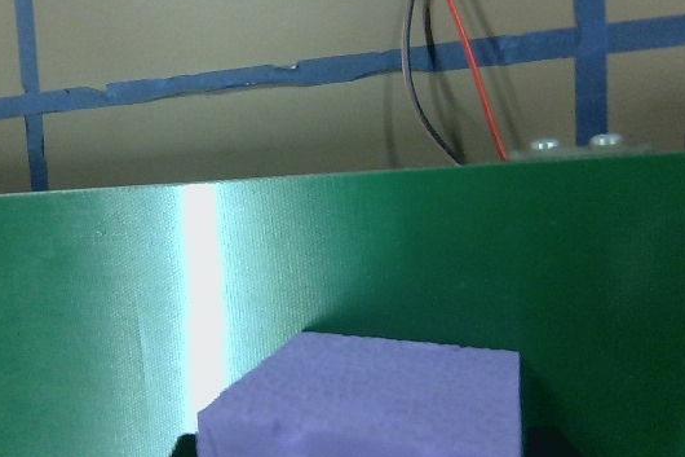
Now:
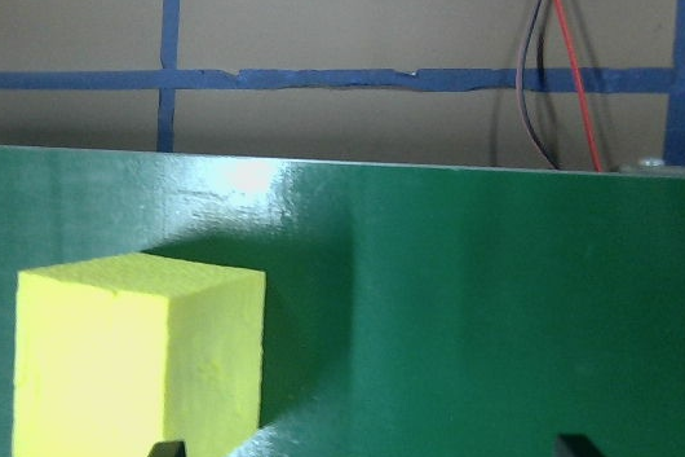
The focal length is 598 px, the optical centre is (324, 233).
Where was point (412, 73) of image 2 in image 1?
[292, 66]
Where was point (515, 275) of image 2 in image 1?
[403, 294]
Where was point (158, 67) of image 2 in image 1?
[20, 92]
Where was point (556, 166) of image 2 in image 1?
[457, 157]
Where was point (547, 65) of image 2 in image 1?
[437, 40]
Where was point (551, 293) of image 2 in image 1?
[447, 312]
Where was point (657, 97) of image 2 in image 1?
[562, 63]
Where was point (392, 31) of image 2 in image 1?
[264, 22]
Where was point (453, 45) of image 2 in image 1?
[332, 30]
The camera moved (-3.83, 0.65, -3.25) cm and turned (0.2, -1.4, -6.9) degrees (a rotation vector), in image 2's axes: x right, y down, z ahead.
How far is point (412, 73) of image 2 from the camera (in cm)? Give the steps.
Same point in image 1: (292, 66)
Lens distortion: small
Without the rotation = (292, 66) rotated by (-0.2, 1.4, 6.9) degrees = (327, 67)
Shift in x = 327 - 412 = -85 px
Pixels from centre = 327 - 324 = 3 px
Depth = (focal length * move right - pixels from centre * move ahead) / shift = (598 * (-3.83) - 3 * (-3.25)) / (-85) = (-2290.34 - (-9.75)) / (-85) = -2280.59 / (-85) = 26.8 cm
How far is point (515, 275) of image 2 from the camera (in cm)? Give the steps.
Same point in image 1: (403, 294)
Lens distortion: small
Without the rotation = (403, 294) rotated by (-0.2, 1.4, 6.9) degrees = (410, 306)
Shift in x = 410 - 515 = -105 px
Pixels from centre = 410 - 324 = 86 px
Depth = (focal length * move right - pixels from centre * move ahead) / shift = (598 * (-3.83) - 86 * (-3.25)) / (-105) = (-2290.34 - (-279.5)) / (-105) = -2010.84 / (-105) = 19.2 cm
